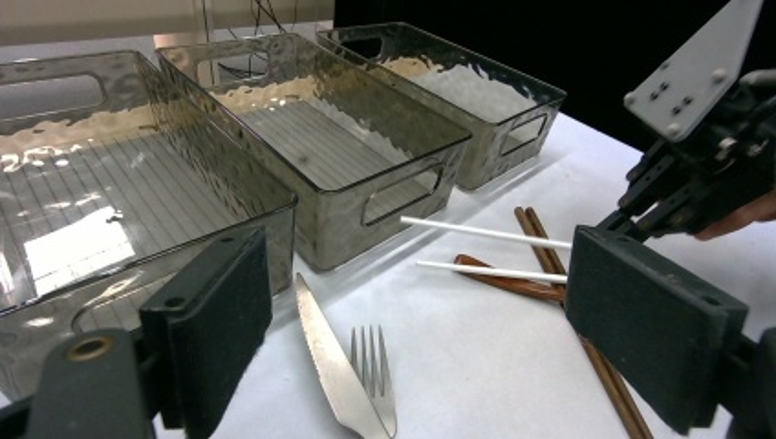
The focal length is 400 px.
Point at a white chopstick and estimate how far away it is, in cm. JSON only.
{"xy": [537, 242], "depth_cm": 33.5}
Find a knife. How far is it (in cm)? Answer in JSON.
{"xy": [357, 416], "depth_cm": 20.7}
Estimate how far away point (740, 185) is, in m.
0.248
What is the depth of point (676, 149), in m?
0.257
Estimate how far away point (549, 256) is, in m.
0.340
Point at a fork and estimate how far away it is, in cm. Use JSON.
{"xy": [376, 377], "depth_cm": 23.7}
